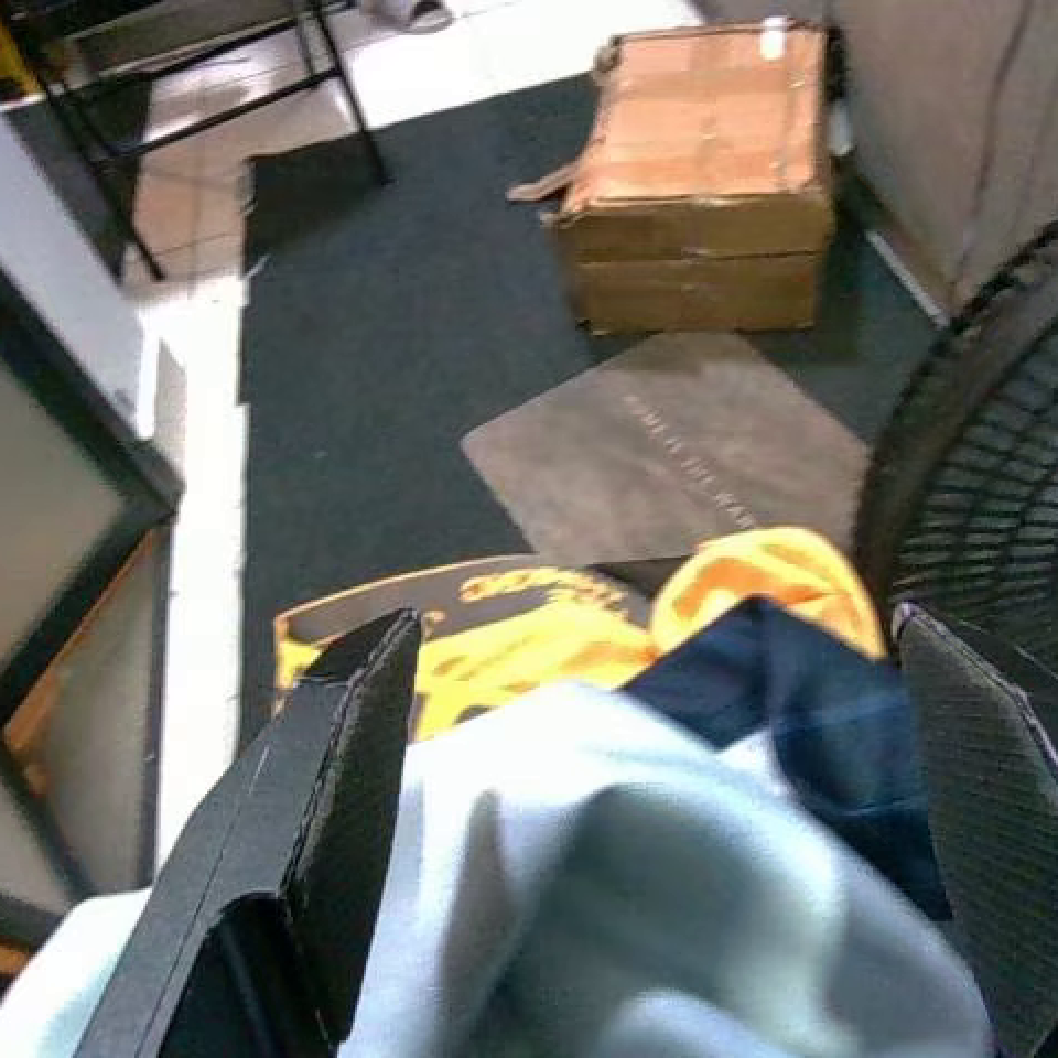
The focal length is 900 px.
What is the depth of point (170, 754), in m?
0.87
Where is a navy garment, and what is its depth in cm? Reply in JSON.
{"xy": [757, 671], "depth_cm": 17.7}
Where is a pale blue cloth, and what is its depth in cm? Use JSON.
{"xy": [607, 893], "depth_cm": 12.8}
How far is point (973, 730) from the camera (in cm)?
9.2
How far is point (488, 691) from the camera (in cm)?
25.6
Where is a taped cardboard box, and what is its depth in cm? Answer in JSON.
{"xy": [695, 221], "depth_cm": 91.2}
